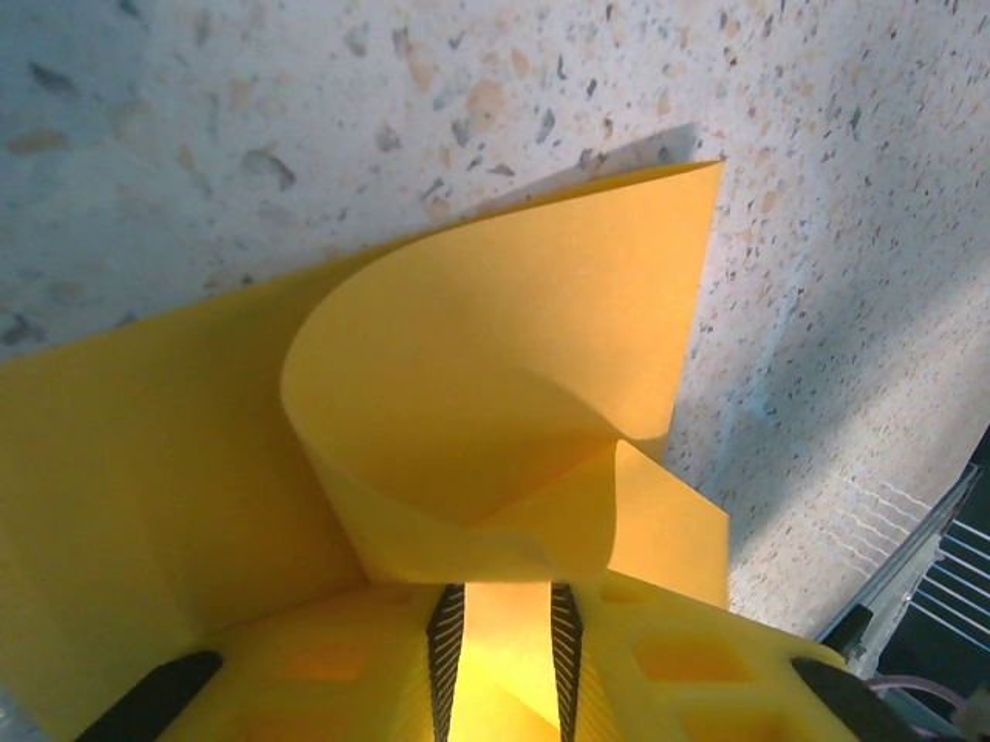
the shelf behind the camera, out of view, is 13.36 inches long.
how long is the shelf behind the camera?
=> 13.36 inches
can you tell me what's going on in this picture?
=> a yellow gripper with black ridged pads is at a bent sheet of yellow-orange paper on a pale speckled surface.
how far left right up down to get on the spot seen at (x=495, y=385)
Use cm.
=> For the TCP to aim directly at the spot seen at (x=495, y=385), the required in-plane correction is 0.1 centimeters left and 3.5 centimeters up.
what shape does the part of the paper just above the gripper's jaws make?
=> it bends over into a rounded, curling loop.
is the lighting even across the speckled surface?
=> no, there are bright patches and shadows
